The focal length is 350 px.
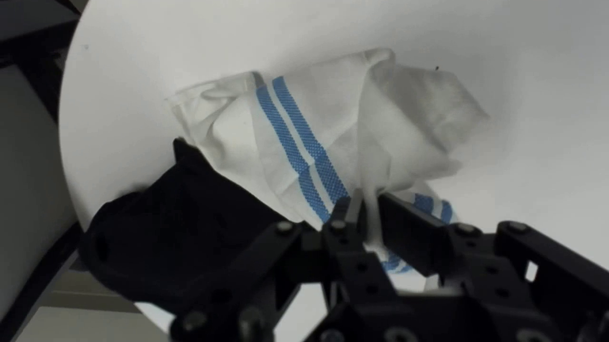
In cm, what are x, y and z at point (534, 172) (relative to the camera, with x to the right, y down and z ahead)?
(24.7, 0.2, 37.4)

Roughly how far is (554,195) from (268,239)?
39.5 centimetres

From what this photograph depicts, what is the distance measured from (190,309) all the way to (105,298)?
7.435 ft

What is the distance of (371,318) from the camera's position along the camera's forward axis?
7.8 centimetres

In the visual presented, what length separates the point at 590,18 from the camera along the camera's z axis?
29.2cm

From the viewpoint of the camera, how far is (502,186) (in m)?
0.388

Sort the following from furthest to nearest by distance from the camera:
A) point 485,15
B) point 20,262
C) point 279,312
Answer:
point 20,262, point 485,15, point 279,312

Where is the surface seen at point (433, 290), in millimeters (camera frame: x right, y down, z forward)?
(39, 36, 105)

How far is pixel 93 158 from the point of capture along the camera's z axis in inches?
18.59

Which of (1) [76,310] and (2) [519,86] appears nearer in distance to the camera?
(2) [519,86]

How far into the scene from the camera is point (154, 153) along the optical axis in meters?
0.446

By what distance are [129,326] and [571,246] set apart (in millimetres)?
1934

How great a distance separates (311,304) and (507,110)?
31.5 cm

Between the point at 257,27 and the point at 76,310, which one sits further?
the point at 76,310

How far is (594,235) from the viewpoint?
41.0 cm

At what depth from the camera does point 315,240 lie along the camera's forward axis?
0.392ft

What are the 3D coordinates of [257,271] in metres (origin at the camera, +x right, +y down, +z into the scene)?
(-0.013, 0.029, 0.101)

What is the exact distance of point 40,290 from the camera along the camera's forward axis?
1.862 feet

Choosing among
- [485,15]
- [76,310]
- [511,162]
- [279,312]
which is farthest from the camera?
[76,310]

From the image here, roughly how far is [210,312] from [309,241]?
0.043 m

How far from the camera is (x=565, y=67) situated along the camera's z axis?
1.034ft

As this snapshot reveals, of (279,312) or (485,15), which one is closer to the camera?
(279,312)

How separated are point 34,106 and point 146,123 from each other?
369 millimetres
